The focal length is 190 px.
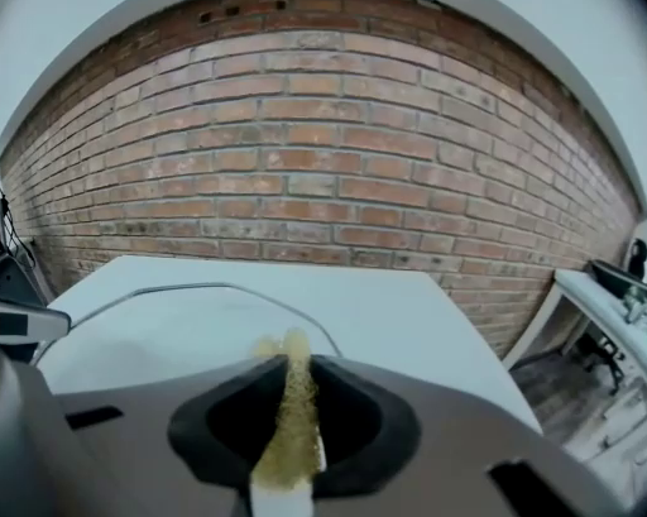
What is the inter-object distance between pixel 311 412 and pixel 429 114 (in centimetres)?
57.0

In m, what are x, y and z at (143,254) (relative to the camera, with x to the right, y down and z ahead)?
(-0.605, -0.013, 0.484)

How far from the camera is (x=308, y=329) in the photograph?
25.7 centimetres

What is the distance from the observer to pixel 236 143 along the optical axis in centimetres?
37.8

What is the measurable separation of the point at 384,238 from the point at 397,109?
31.4 cm

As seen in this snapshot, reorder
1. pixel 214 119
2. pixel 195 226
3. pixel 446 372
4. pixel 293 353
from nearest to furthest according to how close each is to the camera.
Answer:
1. pixel 293 353
2. pixel 446 372
3. pixel 214 119
4. pixel 195 226

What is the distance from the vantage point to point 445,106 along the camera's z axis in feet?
1.169

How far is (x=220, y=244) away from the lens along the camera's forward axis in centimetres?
48.4

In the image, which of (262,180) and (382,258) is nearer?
(262,180)

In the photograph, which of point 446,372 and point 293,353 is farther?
point 446,372

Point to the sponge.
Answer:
[292,420]

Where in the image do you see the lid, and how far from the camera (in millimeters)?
[173,325], 226 millimeters

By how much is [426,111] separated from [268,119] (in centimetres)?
36.9

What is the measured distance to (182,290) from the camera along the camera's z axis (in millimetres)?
298

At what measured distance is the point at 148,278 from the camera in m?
0.307

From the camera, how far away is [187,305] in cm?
26.8

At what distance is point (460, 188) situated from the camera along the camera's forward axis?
44.4cm

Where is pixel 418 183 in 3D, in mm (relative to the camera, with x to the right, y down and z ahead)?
(239, -183, 438)

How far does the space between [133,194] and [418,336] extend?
785mm
